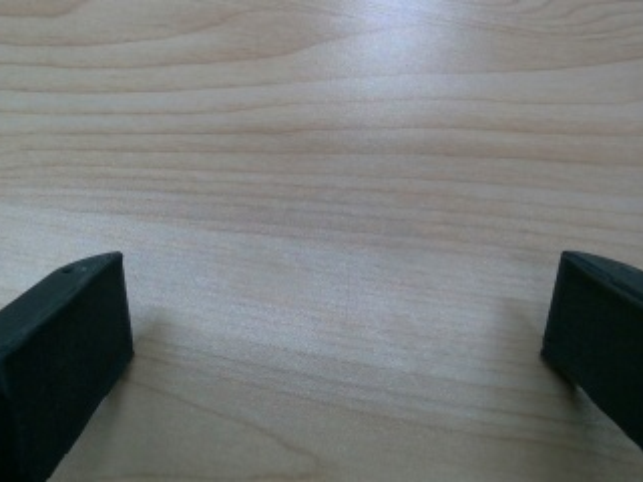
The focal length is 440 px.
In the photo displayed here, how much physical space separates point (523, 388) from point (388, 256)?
3.8cm

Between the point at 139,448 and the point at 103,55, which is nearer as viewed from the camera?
the point at 139,448

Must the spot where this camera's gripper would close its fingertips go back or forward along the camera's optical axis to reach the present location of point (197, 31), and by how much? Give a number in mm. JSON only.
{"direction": "forward", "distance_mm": 23}

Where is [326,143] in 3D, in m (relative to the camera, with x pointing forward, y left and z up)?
(0.116, -0.001, 0.026)

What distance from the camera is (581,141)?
0.119 m

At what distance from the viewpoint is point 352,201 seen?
107mm

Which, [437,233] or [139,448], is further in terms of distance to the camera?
[437,233]

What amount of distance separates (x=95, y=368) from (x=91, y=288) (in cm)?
1.3

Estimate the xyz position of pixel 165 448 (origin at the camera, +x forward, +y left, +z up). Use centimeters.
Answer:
(8.0, 2.9, -3.9)

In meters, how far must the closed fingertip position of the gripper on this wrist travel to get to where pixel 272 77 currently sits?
0.059

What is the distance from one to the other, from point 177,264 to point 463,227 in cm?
6.7

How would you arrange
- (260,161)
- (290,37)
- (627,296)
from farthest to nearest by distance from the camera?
(290,37) > (260,161) > (627,296)

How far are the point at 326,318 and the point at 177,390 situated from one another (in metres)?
0.033

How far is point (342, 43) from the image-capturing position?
134mm

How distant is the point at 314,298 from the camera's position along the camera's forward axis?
9.5cm

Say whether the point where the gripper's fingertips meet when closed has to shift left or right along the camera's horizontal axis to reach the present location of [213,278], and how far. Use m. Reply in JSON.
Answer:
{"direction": "left", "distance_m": 0.027}

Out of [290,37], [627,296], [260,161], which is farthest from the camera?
[290,37]

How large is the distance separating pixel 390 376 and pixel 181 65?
0.105 meters

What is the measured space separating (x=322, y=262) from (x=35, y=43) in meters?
0.116

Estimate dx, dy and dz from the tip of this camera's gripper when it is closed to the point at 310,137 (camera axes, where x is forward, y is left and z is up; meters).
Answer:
(0.004, 0.006, 0.034)

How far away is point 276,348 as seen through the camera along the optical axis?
0.090 meters

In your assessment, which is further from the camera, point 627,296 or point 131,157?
point 131,157

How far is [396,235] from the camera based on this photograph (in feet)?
0.339

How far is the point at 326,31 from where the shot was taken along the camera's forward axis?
13.7cm

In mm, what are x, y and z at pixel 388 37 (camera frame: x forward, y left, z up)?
(136, -21, 63)

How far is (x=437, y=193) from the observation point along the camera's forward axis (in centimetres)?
10.9

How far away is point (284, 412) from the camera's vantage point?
0.084 meters
